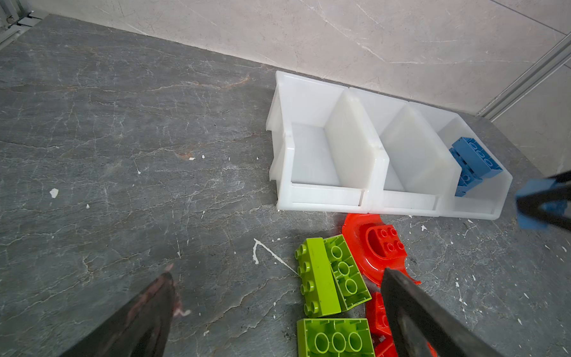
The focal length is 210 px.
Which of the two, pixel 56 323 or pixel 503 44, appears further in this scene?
pixel 503 44

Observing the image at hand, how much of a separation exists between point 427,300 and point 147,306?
9.7cm

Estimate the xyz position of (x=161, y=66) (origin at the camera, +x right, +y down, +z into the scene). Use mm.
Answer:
(-213, -180, 354)

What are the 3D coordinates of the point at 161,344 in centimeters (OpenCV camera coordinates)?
(-4.9, 6.1, 8.6)

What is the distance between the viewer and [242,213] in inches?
9.93

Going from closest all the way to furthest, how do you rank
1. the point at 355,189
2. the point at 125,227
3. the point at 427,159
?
1. the point at 125,227
2. the point at 355,189
3. the point at 427,159

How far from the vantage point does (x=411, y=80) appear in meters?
0.578

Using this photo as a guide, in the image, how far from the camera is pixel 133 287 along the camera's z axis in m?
0.185

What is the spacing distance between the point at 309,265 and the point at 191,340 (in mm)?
114

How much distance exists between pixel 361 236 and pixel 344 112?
16.8cm

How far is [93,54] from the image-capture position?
0.323m

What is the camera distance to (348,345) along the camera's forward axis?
0.191 meters

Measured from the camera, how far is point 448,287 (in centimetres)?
28.2

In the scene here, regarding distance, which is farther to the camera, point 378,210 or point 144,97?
point 144,97

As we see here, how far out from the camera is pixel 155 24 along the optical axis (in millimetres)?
408

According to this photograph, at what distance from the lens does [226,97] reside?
0.358m

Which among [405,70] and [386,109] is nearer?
[386,109]

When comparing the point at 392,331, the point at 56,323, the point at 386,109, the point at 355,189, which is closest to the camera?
the point at 392,331

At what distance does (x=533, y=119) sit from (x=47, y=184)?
3.327ft

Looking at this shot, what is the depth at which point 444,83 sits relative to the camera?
0.598 meters

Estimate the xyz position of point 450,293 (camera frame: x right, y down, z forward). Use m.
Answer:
(0.206, 0.134, 0.279)

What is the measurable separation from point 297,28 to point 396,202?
0.387 meters

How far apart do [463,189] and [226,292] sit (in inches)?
14.34
